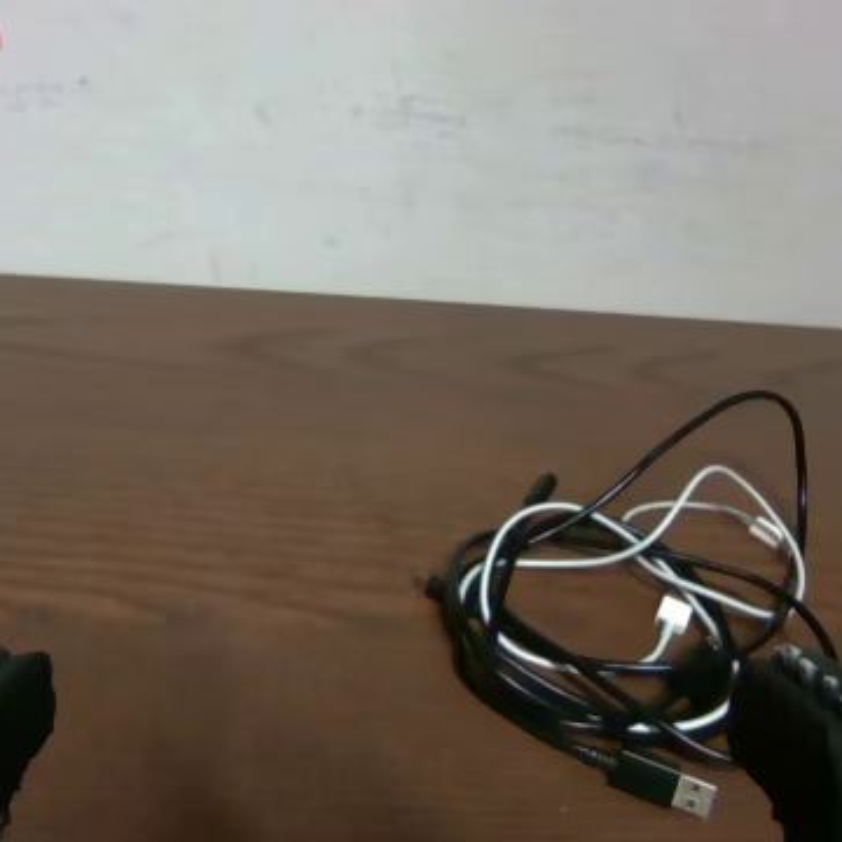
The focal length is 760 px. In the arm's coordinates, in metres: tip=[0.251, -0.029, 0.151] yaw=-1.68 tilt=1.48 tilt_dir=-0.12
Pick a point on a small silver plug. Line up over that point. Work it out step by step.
Small silver plug: at (688, 794)
Going straight down, the gripper lands: below the image
Error right in the image ≈ 0.121 m
Error up in the image ≈ 0.093 m
Image right, in the arm's axes = (cos(yaw), sin(yaw)) = (cos(-1.68), sin(-1.68)) = (-0.109, -0.994)
Image up, in the arm's axes = (-sin(yaw), cos(yaw)) = (0.994, -0.109)
Move = error right × image right + error up × image up = 0.121 × (-0.109, -0.994) + 0.093 × (0.994, -0.109) = (0.079, -0.130) m
Target = tip + move = (0.251, -0.029) + (0.079, -0.130) = (0.330, -0.159) m
Distance to move = √(0.079² + (-0.130)²) = 0.152 m
Already lined up (within 0.02 m)? 0.152 ≥ 0.02, so no
